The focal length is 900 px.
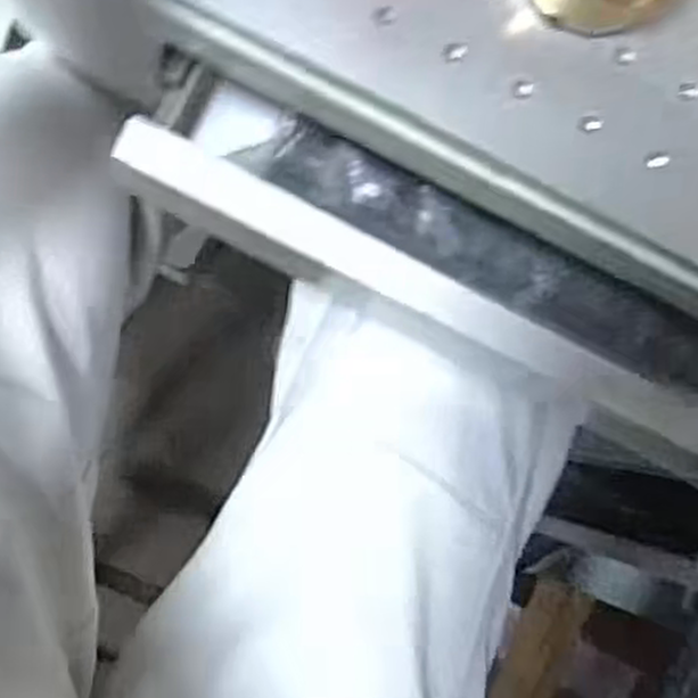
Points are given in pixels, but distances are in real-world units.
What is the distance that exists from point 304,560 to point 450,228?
0.179 meters

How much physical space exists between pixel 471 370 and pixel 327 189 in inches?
4.39

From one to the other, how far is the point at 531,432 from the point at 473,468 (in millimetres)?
40

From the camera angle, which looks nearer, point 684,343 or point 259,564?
point 684,343

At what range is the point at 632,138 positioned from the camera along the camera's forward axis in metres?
0.311

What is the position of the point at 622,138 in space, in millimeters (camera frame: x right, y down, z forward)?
(86, -68, 310)

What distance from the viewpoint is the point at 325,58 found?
11.71 inches

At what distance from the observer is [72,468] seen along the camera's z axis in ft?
1.327

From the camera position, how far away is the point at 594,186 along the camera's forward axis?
0.315 m

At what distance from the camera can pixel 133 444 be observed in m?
0.973

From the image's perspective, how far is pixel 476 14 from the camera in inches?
11.90

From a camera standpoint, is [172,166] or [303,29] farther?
[172,166]

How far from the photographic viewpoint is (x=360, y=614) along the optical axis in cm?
42.6

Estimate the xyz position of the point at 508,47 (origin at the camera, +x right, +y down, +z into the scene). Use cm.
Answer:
(5.0, -9.7, 30.4)

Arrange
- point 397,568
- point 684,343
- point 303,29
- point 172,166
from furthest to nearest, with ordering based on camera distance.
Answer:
point 397,568 → point 684,343 → point 172,166 → point 303,29

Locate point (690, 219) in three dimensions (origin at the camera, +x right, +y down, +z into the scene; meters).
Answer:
(0.110, -0.042, 0.318)

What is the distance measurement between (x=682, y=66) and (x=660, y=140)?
0.027 meters

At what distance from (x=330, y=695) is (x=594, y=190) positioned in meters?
0.255

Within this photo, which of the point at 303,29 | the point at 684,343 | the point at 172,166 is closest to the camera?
the point at 303,29

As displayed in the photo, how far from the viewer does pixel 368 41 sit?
11.70 inches

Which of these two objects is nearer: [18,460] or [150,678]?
[18,460]

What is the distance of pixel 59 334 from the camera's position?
371 mm

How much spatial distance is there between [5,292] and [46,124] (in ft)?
0.228
